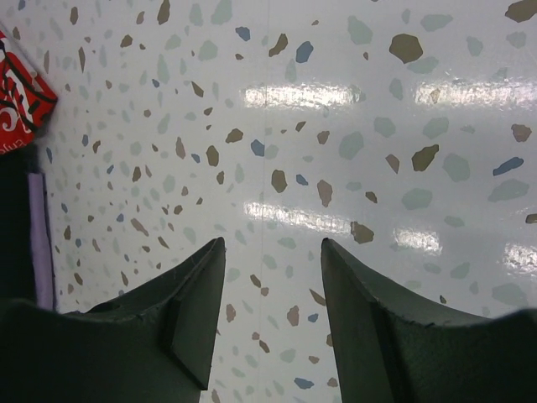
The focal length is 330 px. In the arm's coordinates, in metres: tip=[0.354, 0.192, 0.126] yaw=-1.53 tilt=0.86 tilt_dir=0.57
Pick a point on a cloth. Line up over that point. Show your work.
Cloth: at (28, 100)
Spot straight below the gripper: (350, 209)
Offset right in the image: about -0.381 m
Offset up in the image: about 0.104 m
Image right, in the arm's axes = (cos(yaw), sin(yaw)) = (cos(-1.53), sin(-1.53)) = (0.041, -0.999)
Image up, in the arm's axes = (-sin(yaw), cos(yaw)) = (0.999, 0.041)
Move = offset right * image right + offset up * image up = -0.381 * (0.041, -0.999) + 0.104 * (0.999, 0.041) = (0.088, 0.385) m
Goal = tip + move = (0.354, 0.192) + (0.088, 0.385) = (0.442, 0.577) m
Length of the move = sqrt(0.088^2 + 0.385^2) = 0.395 m
Lined up before moving (within 0.02 m)? 0.395 >= 0.02, so no
